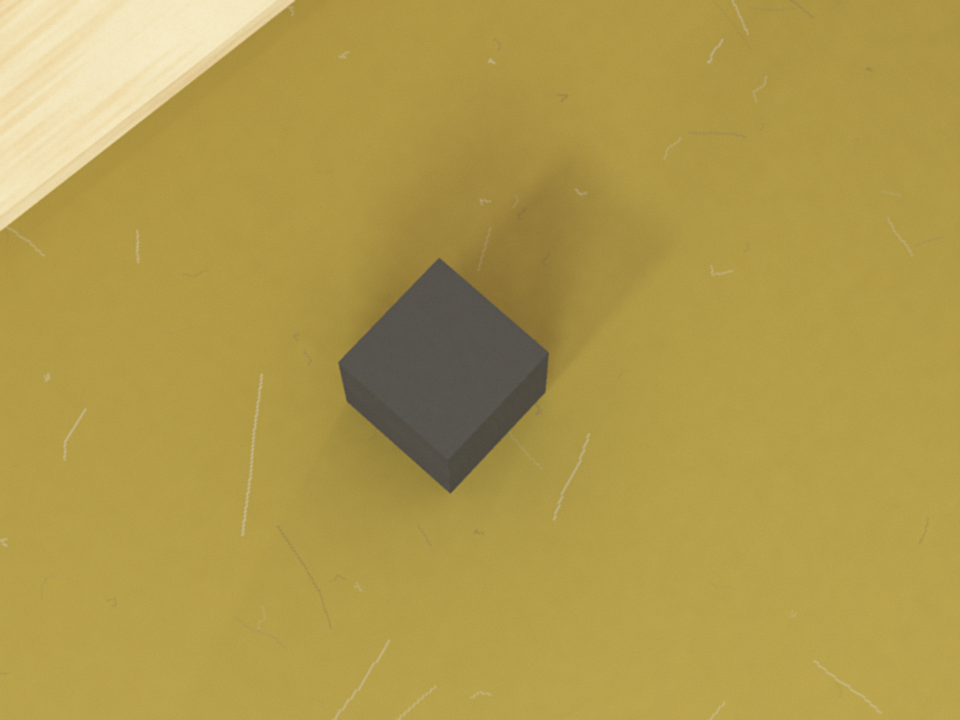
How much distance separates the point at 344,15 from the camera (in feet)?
1.576

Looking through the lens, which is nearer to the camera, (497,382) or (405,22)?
(497,382)

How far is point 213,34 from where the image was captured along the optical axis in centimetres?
47.3

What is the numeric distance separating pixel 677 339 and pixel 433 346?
5.4 centimetres

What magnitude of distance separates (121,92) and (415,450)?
0.308ft

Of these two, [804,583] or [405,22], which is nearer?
[804,583]

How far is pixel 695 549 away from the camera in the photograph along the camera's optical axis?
450 mm

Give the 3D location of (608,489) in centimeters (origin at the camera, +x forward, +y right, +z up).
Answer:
(45.3, 2.4, -2.4)

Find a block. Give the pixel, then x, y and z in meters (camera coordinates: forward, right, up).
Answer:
[444,375], at (0.431, -0.006, -0.003)

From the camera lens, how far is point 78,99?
469mm

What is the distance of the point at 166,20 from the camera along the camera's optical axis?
0.474m

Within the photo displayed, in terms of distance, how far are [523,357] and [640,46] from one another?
0.081m

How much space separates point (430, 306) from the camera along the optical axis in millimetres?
435

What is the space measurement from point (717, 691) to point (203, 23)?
16.4 centimetres

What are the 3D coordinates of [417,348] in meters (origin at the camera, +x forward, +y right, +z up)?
(0.433, -0.011, 0.002)

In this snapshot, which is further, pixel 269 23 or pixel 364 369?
pixel 269 23

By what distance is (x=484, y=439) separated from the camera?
442mm

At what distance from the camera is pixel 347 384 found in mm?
443
